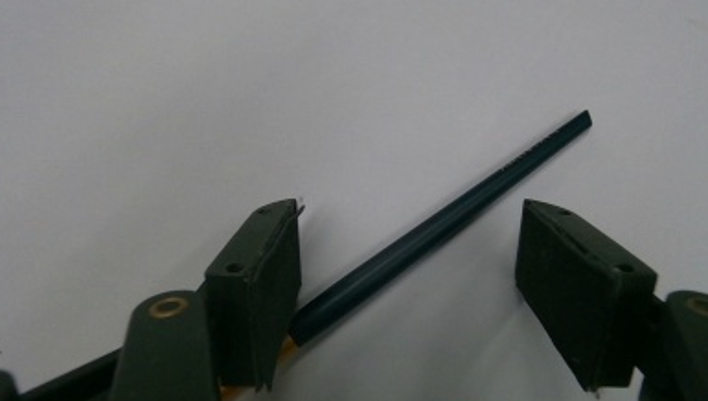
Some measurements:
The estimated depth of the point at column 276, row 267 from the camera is 0.077m.
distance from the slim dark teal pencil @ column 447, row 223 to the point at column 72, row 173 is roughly 0.109m
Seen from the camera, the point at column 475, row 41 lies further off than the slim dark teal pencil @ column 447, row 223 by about 0.025m.
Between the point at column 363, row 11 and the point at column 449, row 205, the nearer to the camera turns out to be the point at column 449, row 205.
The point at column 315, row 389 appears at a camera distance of 0.097m.
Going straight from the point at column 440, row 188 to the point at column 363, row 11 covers 0.070m.
